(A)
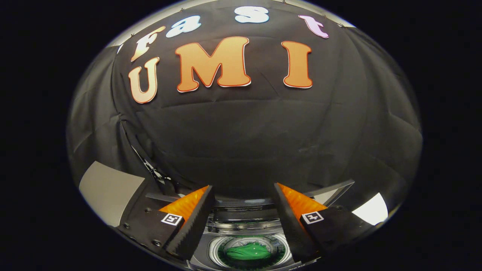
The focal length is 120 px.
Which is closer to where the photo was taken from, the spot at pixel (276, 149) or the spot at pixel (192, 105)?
The spot at pixel (192, 105).

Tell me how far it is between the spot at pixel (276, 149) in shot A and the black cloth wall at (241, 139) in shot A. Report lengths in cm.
22.2 cm.

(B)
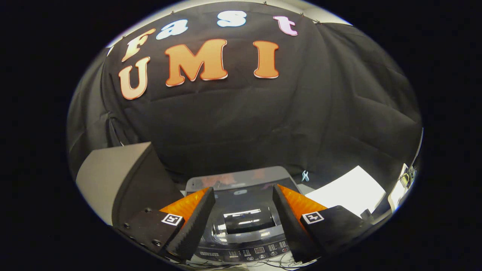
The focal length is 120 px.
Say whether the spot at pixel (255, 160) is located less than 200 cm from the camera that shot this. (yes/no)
Yes.

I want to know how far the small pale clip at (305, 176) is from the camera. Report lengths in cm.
114.7 cm.

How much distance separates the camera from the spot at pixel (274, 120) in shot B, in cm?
85.2 cm.

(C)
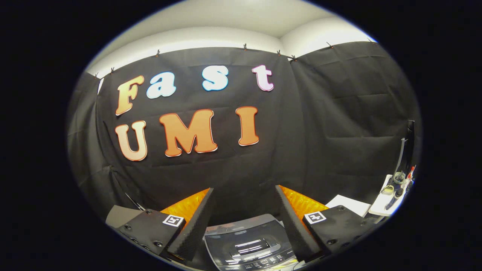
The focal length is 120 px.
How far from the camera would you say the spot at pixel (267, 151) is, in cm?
101.7 cm.

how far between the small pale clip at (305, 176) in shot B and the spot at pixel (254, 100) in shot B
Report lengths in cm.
101.8 cm.

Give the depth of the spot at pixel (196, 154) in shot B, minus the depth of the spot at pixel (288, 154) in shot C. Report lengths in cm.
-16.9 cm.

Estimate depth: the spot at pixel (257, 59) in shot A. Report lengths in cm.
48.6 cm.

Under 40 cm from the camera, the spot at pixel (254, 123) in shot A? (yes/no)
No.

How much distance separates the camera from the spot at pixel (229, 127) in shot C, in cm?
90.6 cm.

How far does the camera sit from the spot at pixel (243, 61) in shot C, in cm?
95.4 cm.

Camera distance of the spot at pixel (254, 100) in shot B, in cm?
75.4 cm.

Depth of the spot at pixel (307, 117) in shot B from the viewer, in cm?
86.6 cm.

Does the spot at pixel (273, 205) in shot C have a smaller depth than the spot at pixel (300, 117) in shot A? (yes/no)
No.

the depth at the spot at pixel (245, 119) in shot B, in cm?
81.1 cm.

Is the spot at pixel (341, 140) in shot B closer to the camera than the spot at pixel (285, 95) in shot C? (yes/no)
Yes.

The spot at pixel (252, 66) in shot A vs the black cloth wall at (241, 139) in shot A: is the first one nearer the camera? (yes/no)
Yes.

